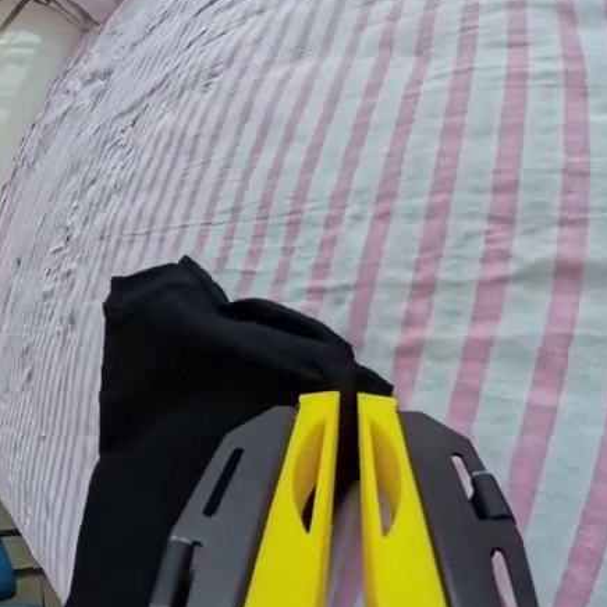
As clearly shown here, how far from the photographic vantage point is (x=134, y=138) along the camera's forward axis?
2.077 feet

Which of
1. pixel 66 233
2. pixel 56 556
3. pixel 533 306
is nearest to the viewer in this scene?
pixel 533 306

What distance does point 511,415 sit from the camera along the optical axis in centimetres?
16.3

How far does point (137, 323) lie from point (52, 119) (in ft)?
5.034

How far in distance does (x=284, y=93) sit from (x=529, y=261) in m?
0.306

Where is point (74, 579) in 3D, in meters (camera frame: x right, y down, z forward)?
(-0.260, 0.273, 0.309)

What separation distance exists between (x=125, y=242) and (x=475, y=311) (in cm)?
44.6

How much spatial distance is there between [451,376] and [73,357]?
0.527 meters

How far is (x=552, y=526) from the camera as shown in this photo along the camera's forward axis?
131 millimetres

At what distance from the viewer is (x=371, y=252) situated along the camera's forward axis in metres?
0.248

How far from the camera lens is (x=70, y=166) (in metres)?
0.890

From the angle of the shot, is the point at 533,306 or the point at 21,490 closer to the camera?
the point at 533,306

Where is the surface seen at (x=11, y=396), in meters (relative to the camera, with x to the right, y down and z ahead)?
(-0.670, 0.166, 0.742)

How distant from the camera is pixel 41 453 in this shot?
0.545 meters

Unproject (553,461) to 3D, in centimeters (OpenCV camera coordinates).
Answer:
(11.3, 6.7, 14.2)

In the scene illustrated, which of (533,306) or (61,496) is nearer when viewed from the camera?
(533,306)

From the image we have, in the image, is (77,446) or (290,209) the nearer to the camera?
(290,209)

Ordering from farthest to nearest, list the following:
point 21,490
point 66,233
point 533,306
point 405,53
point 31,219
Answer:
1. point 31,219
2. point 66,233
3. point 21,490
4. point 405,53
5. point 533,306

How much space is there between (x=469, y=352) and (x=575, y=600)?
0.133 meters

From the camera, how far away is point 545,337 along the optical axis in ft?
0.543

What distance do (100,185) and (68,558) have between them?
1.996 feet

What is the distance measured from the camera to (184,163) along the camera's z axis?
0.457 metres

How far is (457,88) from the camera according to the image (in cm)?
25.0
